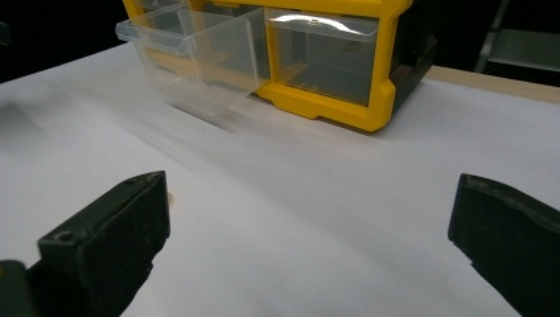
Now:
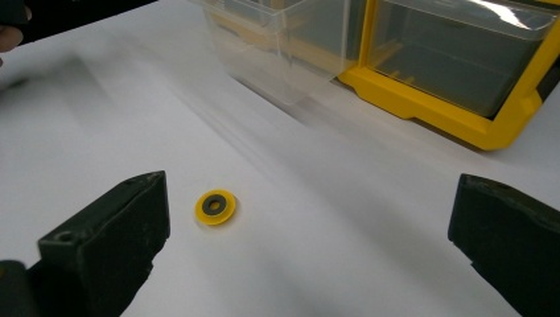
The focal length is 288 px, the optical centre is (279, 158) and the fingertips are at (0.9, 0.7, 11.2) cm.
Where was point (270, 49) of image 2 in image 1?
[198, 79]
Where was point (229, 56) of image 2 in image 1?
[162, 87]
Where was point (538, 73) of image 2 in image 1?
[383, 66]
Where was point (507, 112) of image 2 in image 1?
[374, 98]
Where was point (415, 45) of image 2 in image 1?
[319, 65]
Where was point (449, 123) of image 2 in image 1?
[343, 115]
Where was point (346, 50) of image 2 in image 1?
[258, 71]
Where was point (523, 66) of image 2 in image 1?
[372, 63]
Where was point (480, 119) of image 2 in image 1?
[361, 108]
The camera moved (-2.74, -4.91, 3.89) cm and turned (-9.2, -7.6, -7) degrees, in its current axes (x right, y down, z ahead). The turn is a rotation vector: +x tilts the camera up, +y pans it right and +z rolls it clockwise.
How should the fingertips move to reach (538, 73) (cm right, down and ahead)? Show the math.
In image 1: (383, 66)
Lens distortion: small
Without the rotation = (383, 66) rotated by (9.2, 7.6, 7) degrees = (453, 22)
Shift in x = 453 - 538 = -85 px
Pixels from centre = 453 - 279 = 174 px
Depth = (focal length × move right - pixels from centre × move ahead) / shift = (288 × (-2.74) - 174 × 3.89) / (-85) = (-789.12 - 676.86) / (-85) = -1465.98 / (-85) = 17.2 cm
Right of the camera ≈ 15.6 cm
Down from the camera ≈ -5.2 cm
Offset = (right, down, depth) - fingertips = (15.6, -5.2, 17.2) - (0.9, 0.7, 11.2) = (14.7, -5.9, 6.0) cm
Between the fingers? no
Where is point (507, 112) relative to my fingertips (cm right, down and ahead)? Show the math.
In image 1: (374, 98)
Lens distortion: small
Without the rotation = (374, 98) rotated by (9.2, 7.6, 7) degrees = (435, 59)
Shift in x = 435 - 507 = -72 px
Pixels from centre = 435 - 279 = 156 px
Depth = (focal length × move right - pixels from centre × move ahead) / shift = (288 × (-2.74) - 156 × 3.89) / (-72) = (-789.12 - 606.84) / (-72) = -1395.96 / (-72) = 19.4 cm
Right of the camera = (x - centre x) × depth / focal length = (507 - 279) × 19.4 / 288 = 15.4 cm
Down from the camera = (y - centre y) × depth / focal length = (112 - 158) × 19.4 / 288 = -3.1 cm
Offset = (right, down, depth) - fingertips = (15.4, -3.1, 19.4) - (0.9, 0.7, 11.2) = (14.5, -3.8, 8.2) cm
Between the fingers? no
